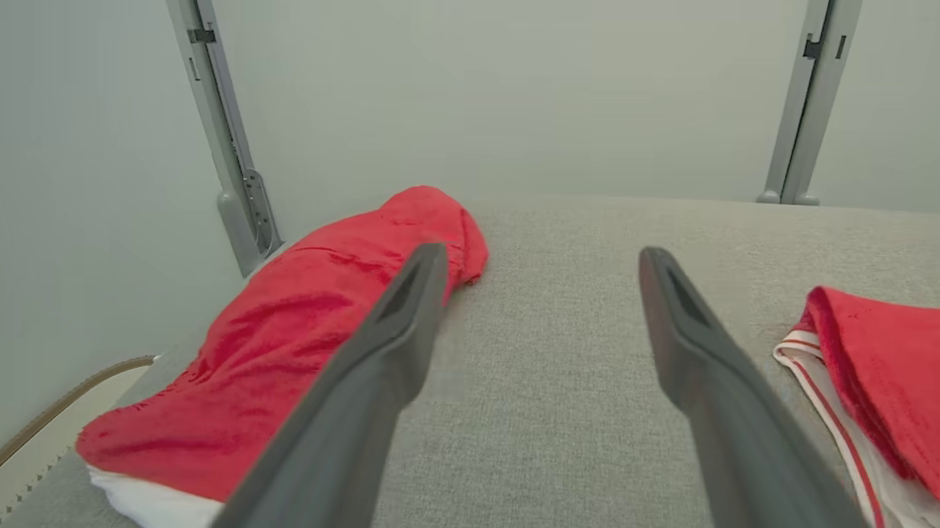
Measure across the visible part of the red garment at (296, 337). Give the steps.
Physical size ≈ 25.3 cm
Endpoints: (138, 477), (453, 200)
Size in pixels = √((453 − 138)² + (477 − 200)²) = 419 px
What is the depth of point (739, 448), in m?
0.065
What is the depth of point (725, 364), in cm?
7.6
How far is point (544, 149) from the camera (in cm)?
85.7
